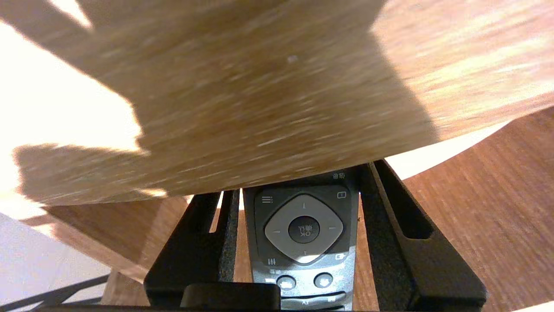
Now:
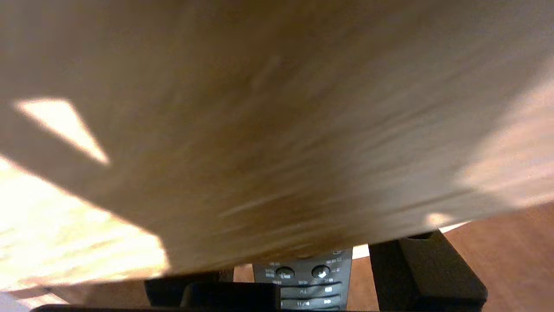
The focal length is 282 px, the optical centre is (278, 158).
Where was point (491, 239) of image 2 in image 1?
[449, 180]
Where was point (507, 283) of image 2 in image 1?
[457, 214]
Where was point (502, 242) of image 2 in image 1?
[457, 182]
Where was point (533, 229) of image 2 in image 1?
[482, 170]
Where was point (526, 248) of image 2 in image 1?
[475, 186]
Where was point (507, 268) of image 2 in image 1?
[459, 202]
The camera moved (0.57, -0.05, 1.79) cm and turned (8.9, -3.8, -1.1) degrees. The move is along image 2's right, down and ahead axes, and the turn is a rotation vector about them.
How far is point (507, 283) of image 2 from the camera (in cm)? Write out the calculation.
Match in image 1: (457, 214)
Lens distortion: small
Without the rotation = (457, 214) rotated by (-8.9, 3.8, 1.1) degrees = (492, 269)
Shift in x = 492 - 507 = -15 px
Pixels from centre = 492 - 278 = 214 px
Depth = (focal length * move right - pixels from centre * move ahead) / shift = (282 * 0.57 - 214 * 1.79) / (-15) = (160.74 - 383.06) / (-15) = -222.32 / (-15) = 14.8 cm
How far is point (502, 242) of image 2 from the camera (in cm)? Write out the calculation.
Match in image 1: (457, 182)
Lens distortion: small
Without the rotation = (457, 182) rotated by (-8.9, 3.8, 1.1) degrees = (489, 233)
Shift in x = 489 - 502 = -13 px
Pixels from centre = 489 - 278 = 211 px
Depth = (focal length * move right - pixels from centre * move ahead) / shift = (282 * 0.57 - 211 * 1.79) / (-13) = (160.74 - 377.69) / (-13) = -216.95 / (-13) = 16.7 cm
